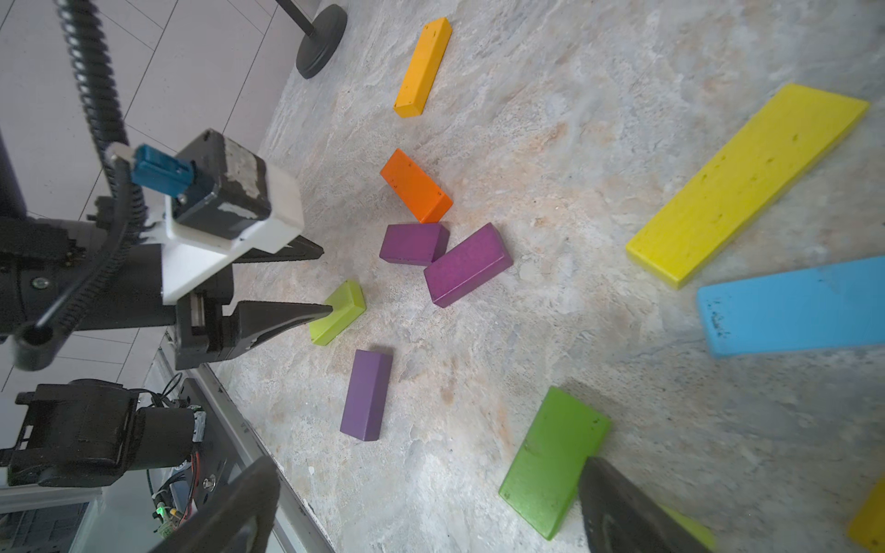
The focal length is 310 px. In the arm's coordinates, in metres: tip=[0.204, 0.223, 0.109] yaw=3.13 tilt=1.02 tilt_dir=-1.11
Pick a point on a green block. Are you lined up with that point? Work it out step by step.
Green block: pixel (550, 460)
Where the gripper would land if lowered vertically: (530, 455)
Error right in the image ≈ 0.009 m
Error up in the image ≈ -0.001 m
Image right, in the arm's axes = (cos(yaw), sin(yaw)) = (cos(3.13), sin(3.13)) = (-1.000, 0.012)
Image up, in the arm's axes = (-sin(yaw), cos(yaw)) = (-0.012, -1.000)
Move = error right · image right + error up · image up = 0.009 · (-1.000, 0.012) + (-0.001) · (-0.012, -1.000) = (-0.009, 0.001) m
Target = tip + move = (0.204, 0.223) + (-0.009, 0.001) = (0.195, 0.224) m
Length of the move = √((-0.009)² + 0.001²) = 0.009 m
Lined up (within 0.02 m)? 0.009 < 0.02, so yes
